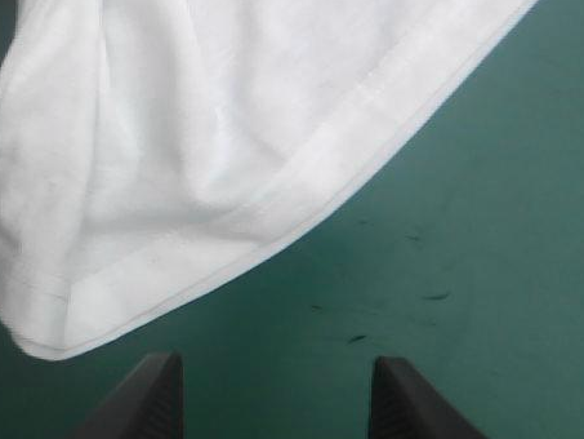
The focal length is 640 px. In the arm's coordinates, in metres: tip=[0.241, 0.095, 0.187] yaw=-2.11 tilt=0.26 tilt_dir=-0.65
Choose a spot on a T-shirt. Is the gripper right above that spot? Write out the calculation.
T-shirt: at (181, 174)
Where the gripper would land: (264, 293)
Error right in the picture ≈ -0.030 m
Error up in the picture ≈ 0.043 m
Picture right, in the arm's axes = (cos(yaw), sin(yaw)) = (cos(-2.11), sin(-2.11)) = (-0.513, -0.858)
Picture up, in the arm's axes = (-sin(yaw), cos(yaw)) = (0.858, -0.513)
Move = error right × picture right + error up × picture up = -0.030 × (-0.513, -0.858) + 0.043 × (0.858, -0.513) = (0.052, 0.004) m
Target = tip + move = (0.241, 0.095) + (0.052, 0.004) = (0.293, 0.099) m
Distance to move = √(0.052² + 0.004²) = 0.052 m
Lined up (within 0.02 m)? 0.052 ≥ 0.02, so no
